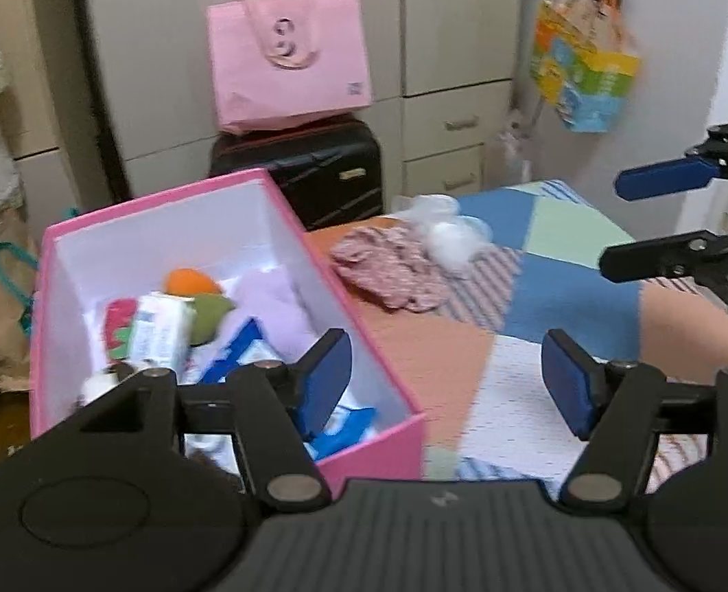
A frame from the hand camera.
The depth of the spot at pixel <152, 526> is 2.1 in.
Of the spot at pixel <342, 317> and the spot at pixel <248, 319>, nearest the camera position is the spot at pixel <342, 317>.
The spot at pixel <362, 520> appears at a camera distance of 2.2 in.
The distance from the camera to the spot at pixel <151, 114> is 39.3 in.
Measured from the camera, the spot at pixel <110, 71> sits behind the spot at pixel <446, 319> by 18.1 in.
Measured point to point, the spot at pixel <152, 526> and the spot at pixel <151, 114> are 44.0 in apart.
